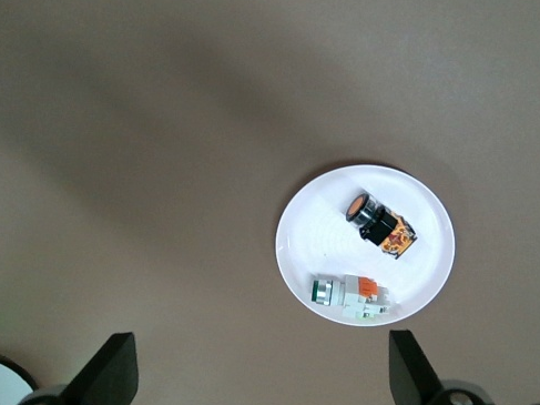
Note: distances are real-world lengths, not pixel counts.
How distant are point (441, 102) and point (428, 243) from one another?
0.145 meters

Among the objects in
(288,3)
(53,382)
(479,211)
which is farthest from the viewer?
(53,382)

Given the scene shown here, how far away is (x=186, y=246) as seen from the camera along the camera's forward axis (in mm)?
496

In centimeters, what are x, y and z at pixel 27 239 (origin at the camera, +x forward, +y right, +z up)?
(52.7, -29.0, -4.3)

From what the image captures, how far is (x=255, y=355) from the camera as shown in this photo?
53.2cm

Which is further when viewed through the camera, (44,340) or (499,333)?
(44,340)

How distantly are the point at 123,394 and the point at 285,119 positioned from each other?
32.8cm

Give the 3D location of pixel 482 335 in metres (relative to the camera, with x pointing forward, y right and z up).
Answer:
(0.475, 0.240, -0.150)

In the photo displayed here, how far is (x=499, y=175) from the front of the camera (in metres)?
0.415

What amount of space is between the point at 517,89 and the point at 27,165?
52.2cm

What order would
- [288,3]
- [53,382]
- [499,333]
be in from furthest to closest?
[53,382] → [499,333] → [288,3]

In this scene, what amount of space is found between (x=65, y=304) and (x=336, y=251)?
0.345 meters

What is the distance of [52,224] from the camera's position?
51.4 centimetres

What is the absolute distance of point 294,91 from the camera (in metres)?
0.420

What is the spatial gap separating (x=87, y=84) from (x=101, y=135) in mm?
55

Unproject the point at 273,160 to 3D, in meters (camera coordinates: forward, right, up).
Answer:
(0.446, 0.004, 0.044)

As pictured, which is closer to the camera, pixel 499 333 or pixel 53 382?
pixel 499 333

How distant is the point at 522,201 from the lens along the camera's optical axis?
419mm

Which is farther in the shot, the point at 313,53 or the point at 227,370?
the point at 227,370

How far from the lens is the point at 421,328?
0.485 metres

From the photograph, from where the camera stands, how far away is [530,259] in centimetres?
43.8

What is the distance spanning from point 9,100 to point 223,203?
25.7cm

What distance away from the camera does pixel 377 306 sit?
446mm
